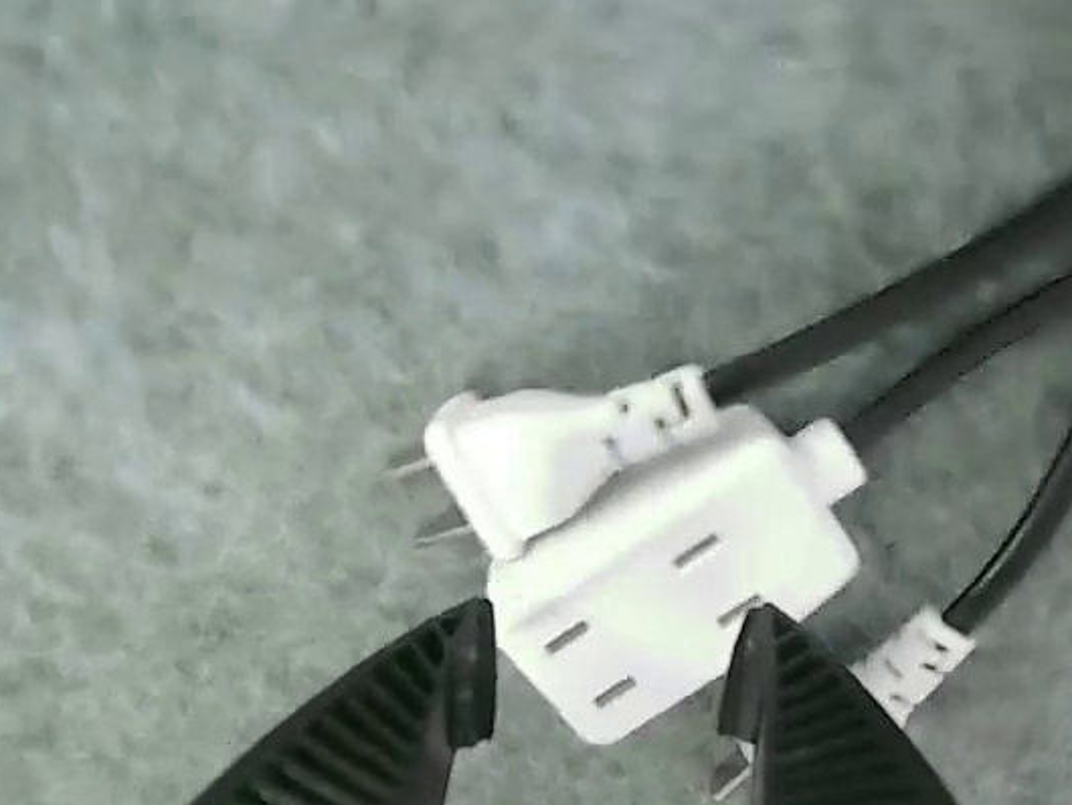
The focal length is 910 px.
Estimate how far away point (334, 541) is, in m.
0.154
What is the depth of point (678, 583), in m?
0.135
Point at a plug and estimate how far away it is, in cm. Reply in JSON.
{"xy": [520, 460], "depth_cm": 13.1}
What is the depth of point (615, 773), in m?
0.172
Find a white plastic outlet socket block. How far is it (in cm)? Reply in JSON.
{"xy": [623, 605], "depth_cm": 13.5}
